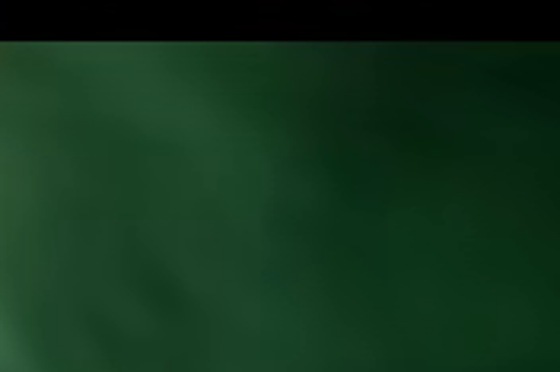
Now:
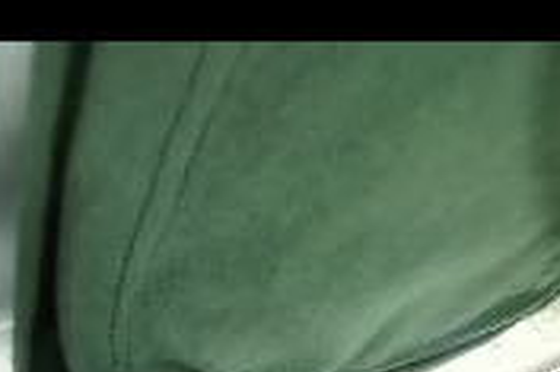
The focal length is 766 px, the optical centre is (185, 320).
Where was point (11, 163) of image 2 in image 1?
out of view
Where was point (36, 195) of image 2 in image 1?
out of view
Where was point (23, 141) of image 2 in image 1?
out of view
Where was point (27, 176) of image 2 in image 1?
out of view
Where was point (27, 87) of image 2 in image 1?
out of view
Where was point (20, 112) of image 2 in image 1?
out of view
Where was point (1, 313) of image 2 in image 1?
out of view
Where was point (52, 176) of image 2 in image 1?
out of view
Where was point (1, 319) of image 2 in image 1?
out of view
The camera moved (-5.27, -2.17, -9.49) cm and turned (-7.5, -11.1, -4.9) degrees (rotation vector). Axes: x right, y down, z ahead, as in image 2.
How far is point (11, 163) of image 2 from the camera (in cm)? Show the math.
Match in image 1: out of view, so can't triangulate
Estimated depth ≈ 9.3 cm
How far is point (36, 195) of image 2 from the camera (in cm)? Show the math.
Match in image 1: out of view, so can't triangulate
Estimated depth ≈ 9.9 cm
